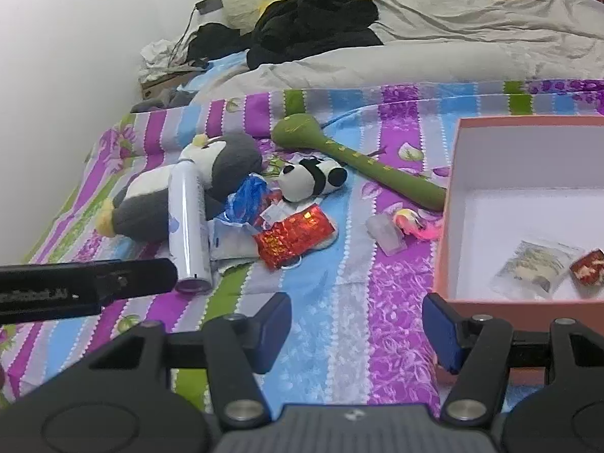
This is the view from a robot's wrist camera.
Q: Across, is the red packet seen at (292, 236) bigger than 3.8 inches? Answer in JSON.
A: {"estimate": false}
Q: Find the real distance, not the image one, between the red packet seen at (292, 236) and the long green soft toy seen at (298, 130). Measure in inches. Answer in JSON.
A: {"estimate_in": 12.0}
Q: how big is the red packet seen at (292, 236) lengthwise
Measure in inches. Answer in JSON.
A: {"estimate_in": 4.1}
